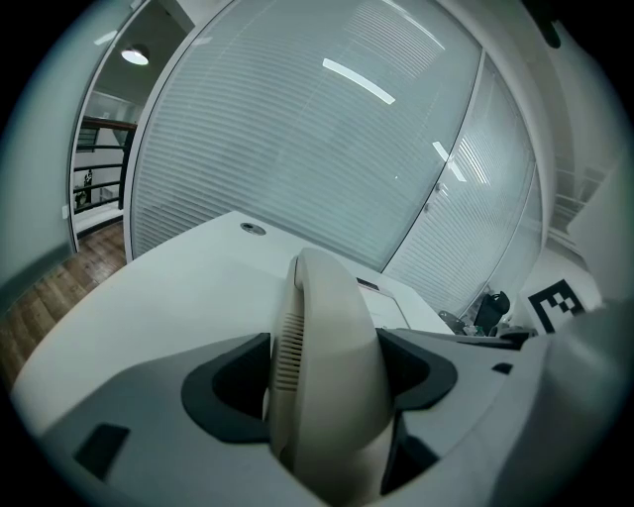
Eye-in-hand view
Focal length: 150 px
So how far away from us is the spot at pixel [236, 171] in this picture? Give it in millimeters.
375 millimeters
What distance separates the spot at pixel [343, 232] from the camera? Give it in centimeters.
50.4 centimeters
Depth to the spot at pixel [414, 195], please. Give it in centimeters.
46.8 centimeters
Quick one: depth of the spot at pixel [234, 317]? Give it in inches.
5.7 inches
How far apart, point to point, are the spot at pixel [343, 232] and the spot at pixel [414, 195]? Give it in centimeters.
30.0 centimeters
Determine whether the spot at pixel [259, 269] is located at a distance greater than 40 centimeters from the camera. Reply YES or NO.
NO
